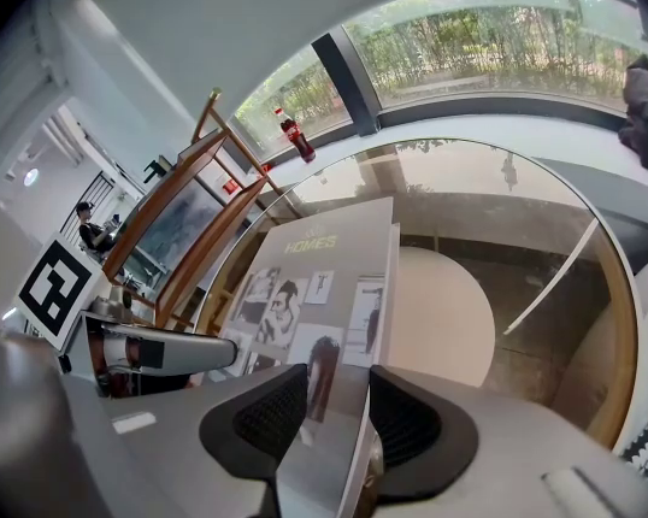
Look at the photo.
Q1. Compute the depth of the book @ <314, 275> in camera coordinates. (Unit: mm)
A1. The depth is 152 mm.

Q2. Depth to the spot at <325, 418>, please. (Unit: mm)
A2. Its depth is about 92 mm.

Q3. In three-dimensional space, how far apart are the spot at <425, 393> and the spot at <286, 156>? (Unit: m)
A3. Best guess: 1.130 m.

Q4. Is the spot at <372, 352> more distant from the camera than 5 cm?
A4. Yes.

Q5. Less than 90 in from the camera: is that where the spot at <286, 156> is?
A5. Yes.

